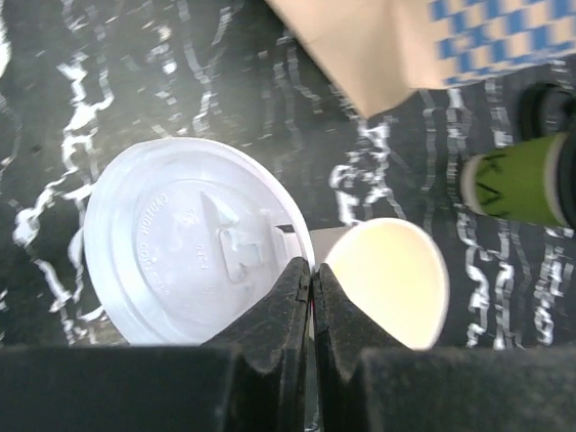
If I'm looking through this camera, how far away is the white plastic lid @ <186, 239> in meters? Leave out the unit. 0.165
Distance of the surface at <250, 225> from the lens in meters? Leave out the unit. 0.157
The surface at <556, 274> or the surface at <40, 255>: which one is nearer the camera? surface at <40, 255>
